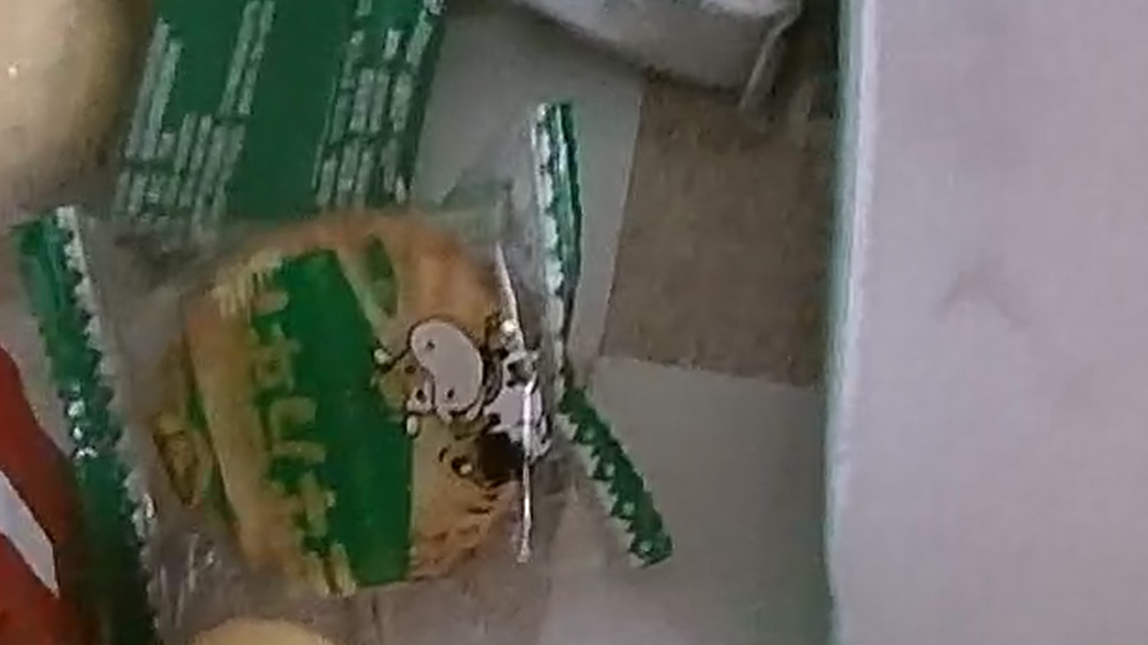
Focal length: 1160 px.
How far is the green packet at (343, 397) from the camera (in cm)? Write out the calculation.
Real span ≈ 4.9 cm
Opposite edges: (304, 218), (384, 585)
Apparent span = √((384 − 304)² + (585 − 218)²) = 376 px
Distance = focal length × real span / apparent span = 1160 × 4.9 / 376 = 15.1 cm
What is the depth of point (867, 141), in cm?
17.7
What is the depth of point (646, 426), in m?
0.171
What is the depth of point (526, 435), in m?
0.147
